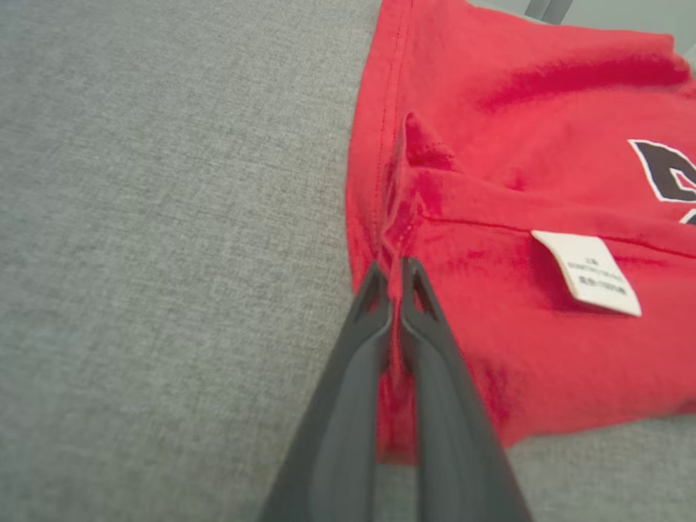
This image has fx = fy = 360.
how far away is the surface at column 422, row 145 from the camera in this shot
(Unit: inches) 5.2
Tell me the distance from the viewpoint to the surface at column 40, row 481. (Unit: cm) 7.8
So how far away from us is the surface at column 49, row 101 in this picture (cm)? 12.8
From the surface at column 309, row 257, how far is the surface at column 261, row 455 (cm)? 5.3
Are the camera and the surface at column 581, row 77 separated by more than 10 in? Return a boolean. false
